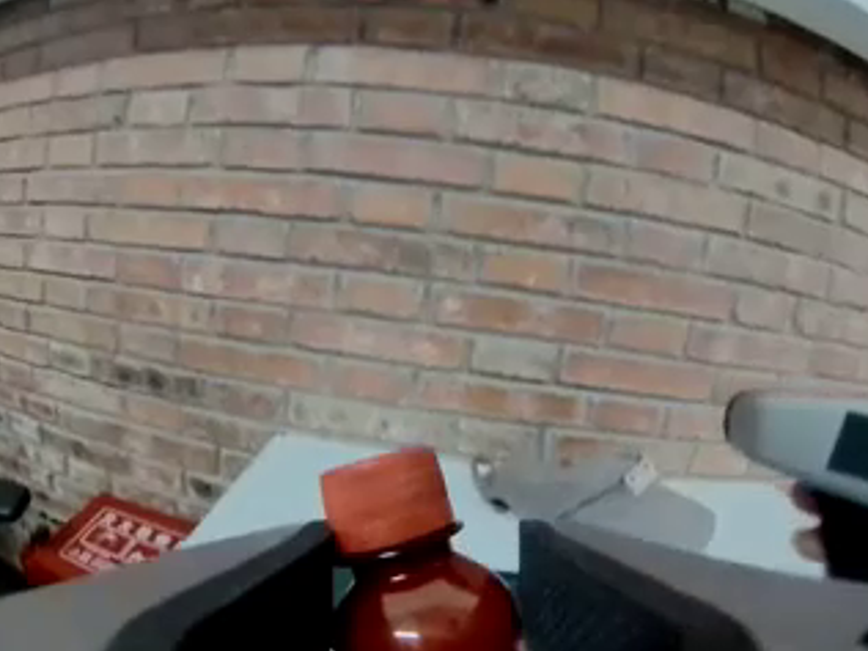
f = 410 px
<question>I need the length of the cap at <388, 498>. Report lengths in cm.</question>
<answer>2.6 centimetres</answer>
<question>Tell me the distance from the camera to the cap at <388, 498>. Report lengths in cm.</question>
<answer>8.3 centimetres</answer>
